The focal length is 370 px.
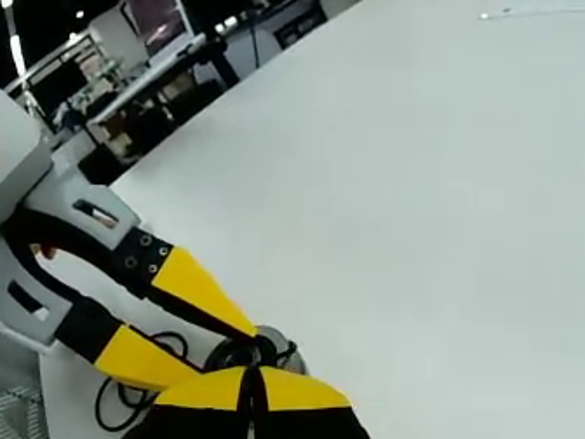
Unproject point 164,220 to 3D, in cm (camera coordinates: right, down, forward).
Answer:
(-11.8, 0.2, 32.7)

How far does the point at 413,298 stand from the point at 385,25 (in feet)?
1.570

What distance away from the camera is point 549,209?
140 mm

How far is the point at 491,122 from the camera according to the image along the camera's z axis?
206 millimetres

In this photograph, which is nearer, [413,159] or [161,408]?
[161,408]

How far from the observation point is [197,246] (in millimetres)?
262

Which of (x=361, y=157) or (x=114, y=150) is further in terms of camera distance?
(x=114, y=150)

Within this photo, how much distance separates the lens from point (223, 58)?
74.2 cm

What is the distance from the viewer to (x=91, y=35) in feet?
12.405

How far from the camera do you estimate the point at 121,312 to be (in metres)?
0.241

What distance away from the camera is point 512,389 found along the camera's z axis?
0.098 meters

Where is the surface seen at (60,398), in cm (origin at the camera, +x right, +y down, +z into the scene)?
(-15.1, 12.6, 19.2)

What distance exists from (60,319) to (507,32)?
0.416m

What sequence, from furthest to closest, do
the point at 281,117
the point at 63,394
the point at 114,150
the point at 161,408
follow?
the point at 114,150 > the point at 281,117 > the point at 63,394 > the point at 161,408

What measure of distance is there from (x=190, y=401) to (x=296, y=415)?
26mm

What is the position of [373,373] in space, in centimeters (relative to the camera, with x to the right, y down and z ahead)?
(3.2, 5.9, 13.1)

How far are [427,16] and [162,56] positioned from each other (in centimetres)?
58.6

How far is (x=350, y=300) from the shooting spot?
0.539 feet

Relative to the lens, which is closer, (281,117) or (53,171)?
(53,171)

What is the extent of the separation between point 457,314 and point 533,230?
52 mm

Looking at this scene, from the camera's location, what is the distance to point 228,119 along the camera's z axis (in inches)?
18.85

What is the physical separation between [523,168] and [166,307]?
0.188m

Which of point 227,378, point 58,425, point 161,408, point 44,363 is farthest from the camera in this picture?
point 44,363
